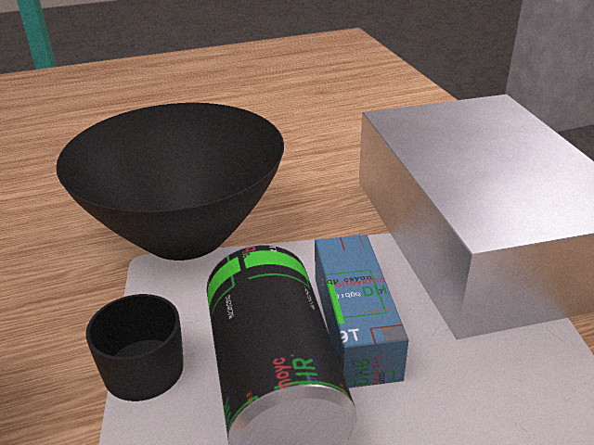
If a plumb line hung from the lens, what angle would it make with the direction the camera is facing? 55 degrees
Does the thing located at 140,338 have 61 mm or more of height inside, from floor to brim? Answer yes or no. No
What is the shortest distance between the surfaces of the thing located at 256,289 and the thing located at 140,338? 18 mm
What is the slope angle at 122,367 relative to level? 88 degrees
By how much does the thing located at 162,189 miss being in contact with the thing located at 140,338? 45 mm
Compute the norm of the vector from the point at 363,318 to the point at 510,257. 96 mm
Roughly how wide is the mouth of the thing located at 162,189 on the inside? 164 mm
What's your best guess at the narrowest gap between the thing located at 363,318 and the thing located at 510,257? 36 mm
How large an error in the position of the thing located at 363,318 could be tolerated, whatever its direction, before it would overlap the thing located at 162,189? 50 mm
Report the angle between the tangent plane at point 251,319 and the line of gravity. 70 degrees
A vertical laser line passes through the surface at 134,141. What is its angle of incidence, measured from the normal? 61 degrees
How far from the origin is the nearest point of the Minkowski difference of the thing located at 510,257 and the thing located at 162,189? 79 mm
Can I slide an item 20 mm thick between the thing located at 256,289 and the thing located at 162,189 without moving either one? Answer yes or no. Yes
